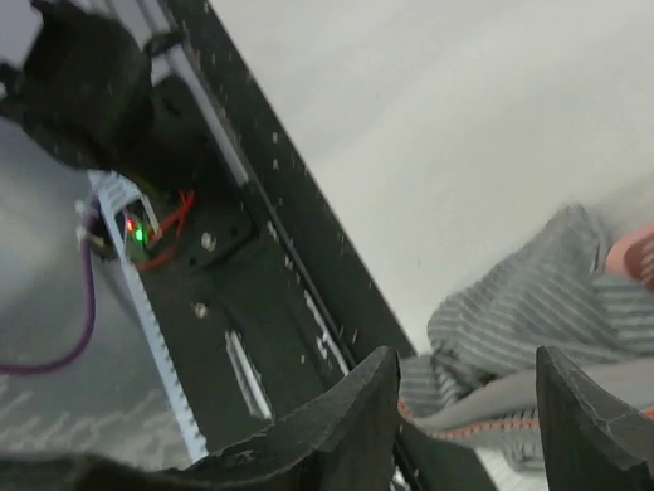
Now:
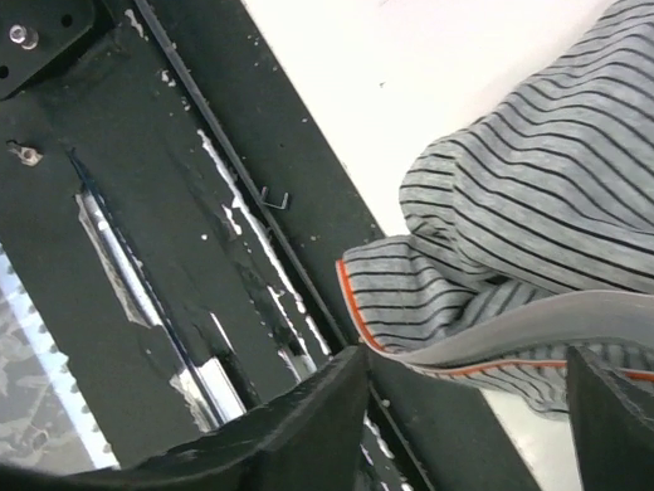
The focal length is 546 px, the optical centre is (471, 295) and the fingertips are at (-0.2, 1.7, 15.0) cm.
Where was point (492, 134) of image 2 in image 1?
[482, 289]
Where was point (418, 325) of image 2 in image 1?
[437, 406]
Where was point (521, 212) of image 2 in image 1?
[493, 332]
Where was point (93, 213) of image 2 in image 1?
[234, 344]
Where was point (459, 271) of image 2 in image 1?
[463, 374]
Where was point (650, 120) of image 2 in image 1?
[561, 280]
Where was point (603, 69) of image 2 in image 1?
[541, 253]
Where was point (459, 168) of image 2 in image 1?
[461, 311]
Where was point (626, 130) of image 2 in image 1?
[550, 285]
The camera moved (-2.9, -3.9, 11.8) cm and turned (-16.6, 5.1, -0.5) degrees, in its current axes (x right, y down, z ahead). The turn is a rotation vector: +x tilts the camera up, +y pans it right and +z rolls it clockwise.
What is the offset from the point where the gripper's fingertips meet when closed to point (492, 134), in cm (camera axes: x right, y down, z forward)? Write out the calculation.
In image 1: (482, 289)
Lens distortion: small
Without the rotation = (482, 289) rotated by (16.6, -5.1, 0.5) degrees = (433, 125)
Parallax in x = 433 − 492 = -59 px
Pixels from centre = 433 − 471 = -38 px
Depth = (focal length × move right − pixels from centre × move ahead) ÷ parallax = (546 × (-2.9) − (-38) × 11.8) ÷ (-59) = (-1583.4 − (-448.4)) ÷ (-59) = -1135 ÷ (-59) = 19.2 cm
Right of the camera = (x − centre x) × depth ÷ focal length = (492 − 471) × 19.2 ÷ 546 = 0.7 cm
Down from the camera = (y − centre y) × depth ÷ focal length = (134 − 295) × 19.2 ÷ 546 = -5.7 cm
From the fingertips = (right, down, depth) − fingertips = (0.7, -5.7, 19.2) − (-0.2, 1.7, 15.0) = (0.9, -7.4, 4.2) cm
If I closed now, would that point be between the fingertips? no
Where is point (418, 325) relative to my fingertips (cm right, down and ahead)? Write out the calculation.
In image 1: (437, 406)
Lens distortion: small
Without the rotation = (437, 406) rotated by (16.6, -5.1, 0.5) degrees = (388, 246)
Parallax in y = 246 − 325 = -79 px
Pixels from centre = 246 − 295 = -49 px
Depth = (focal length × move down − pixels from centre × move ahead) ÷ parallax = (546 × (-3.9) − (-49) × 11.8) ÷ (-79) = (-2129.4 − (-578.2)) ÷ (-79) = -1551.2 ÷ (-79) = 19.6 cm
Right of the camera = (x − centre x) × depth ÷ focal length = (418 − 471) × 19.6 ÷ 546 = -1.9 cm
Down from the camera = (y − centre y) × depth ÷ focal length = (325 − 295) × 19.6 ÷ 546 = 1.1 cm
From the fingertips = (right, down, depth) − fingertips = (-1.9, 1.1, 19.6) − (-0.2, 1.7, 15.0) = (-1.7, -0.6, 4.6) cm
If I closed now, would that point be between the fingertips? no
